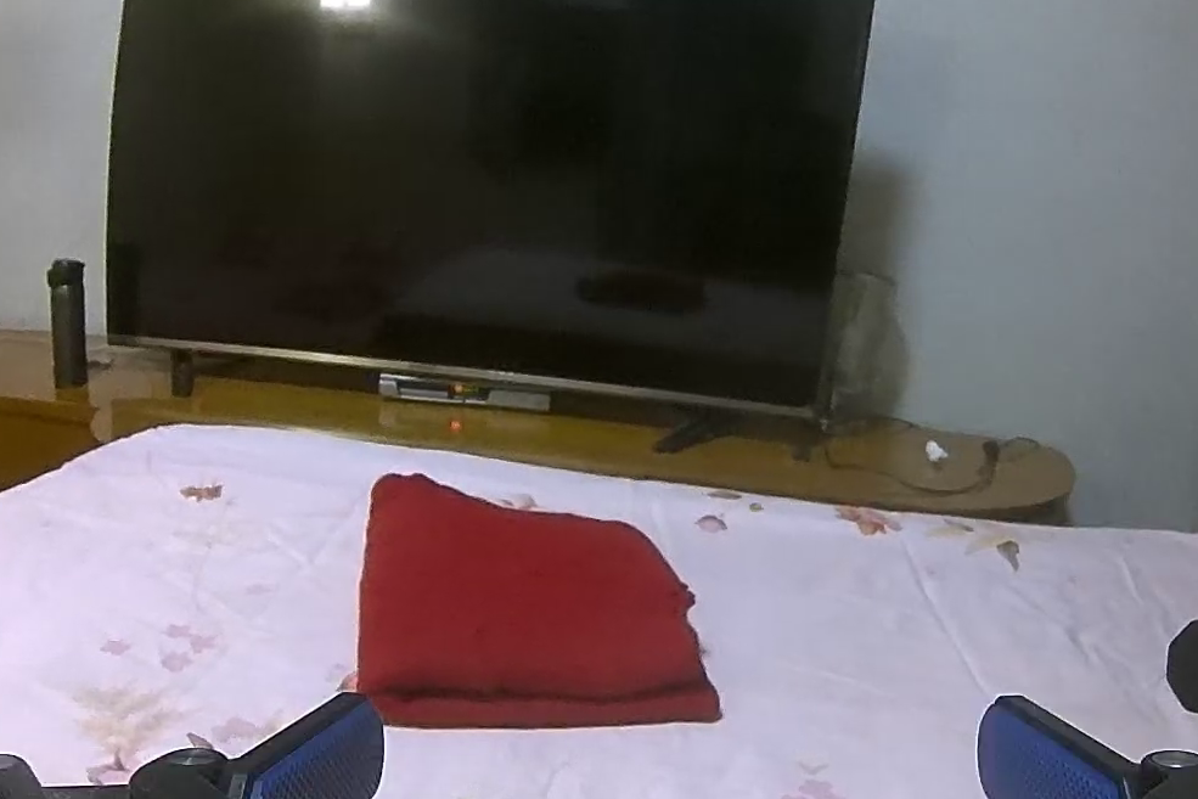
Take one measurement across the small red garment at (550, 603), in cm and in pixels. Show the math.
True span ≈ 21.3 cm
Opposite edges: (359, 598), (688, 607)
Span in the image = √((688 - 359)² + (607 - 598)²) = 329 px
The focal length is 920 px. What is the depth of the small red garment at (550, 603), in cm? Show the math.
Distance = focal length × true span / span in the image = 920 × 21.3 / 329 = 59.6 cm
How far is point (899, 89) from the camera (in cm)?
144.6
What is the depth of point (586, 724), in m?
0.518
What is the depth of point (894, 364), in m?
1.612
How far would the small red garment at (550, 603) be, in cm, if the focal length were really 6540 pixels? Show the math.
Distance = focal length × true span / span in the image = 6540 × 21.3 / 329 = 423.4 cm
